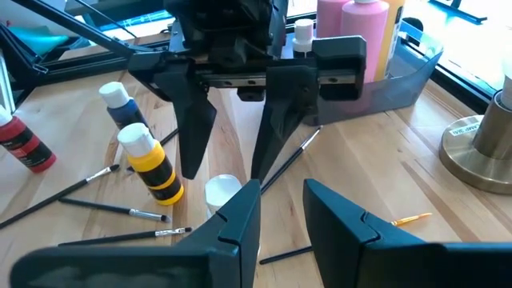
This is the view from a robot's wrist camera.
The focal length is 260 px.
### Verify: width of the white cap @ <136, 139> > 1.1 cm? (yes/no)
yes

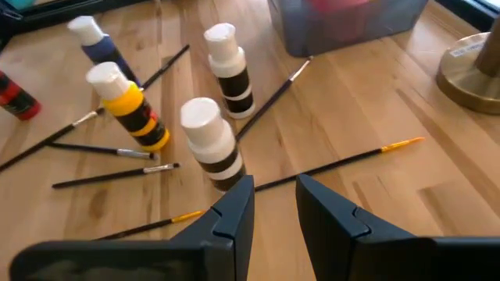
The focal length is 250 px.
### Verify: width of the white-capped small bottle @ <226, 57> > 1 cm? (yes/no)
yes

